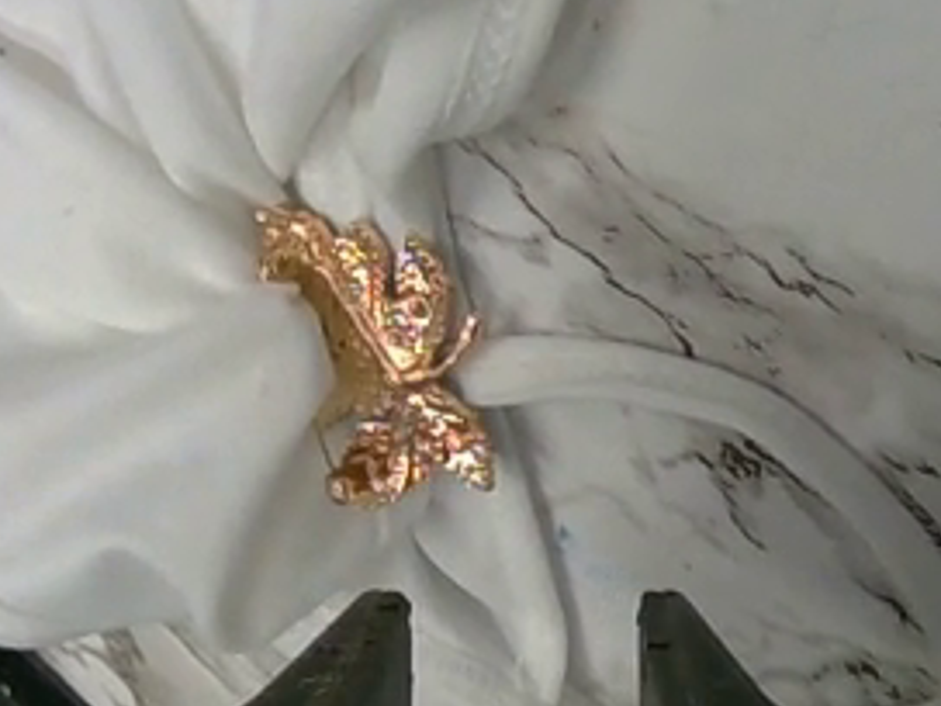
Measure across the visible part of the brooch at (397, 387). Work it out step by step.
Real span ≈ 3.4 cm
Opposite edges: (346, 226), (427, 480)
Span in the image = √((427 − 346)² + (480 − 226)²) = 267 px
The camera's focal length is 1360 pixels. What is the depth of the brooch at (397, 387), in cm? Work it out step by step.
Distance from the camera = focal length × real span / span in the image = 1360 × 3.4 / 267 = 17.3 cm
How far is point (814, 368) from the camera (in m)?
0.144
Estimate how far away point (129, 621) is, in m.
0.183
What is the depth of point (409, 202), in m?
0.159
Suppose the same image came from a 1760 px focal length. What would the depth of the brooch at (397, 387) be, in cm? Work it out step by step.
Distance from the camera = focal length × real span / span in the image = 1760 × 3.4 / 267 = 22.4 cm
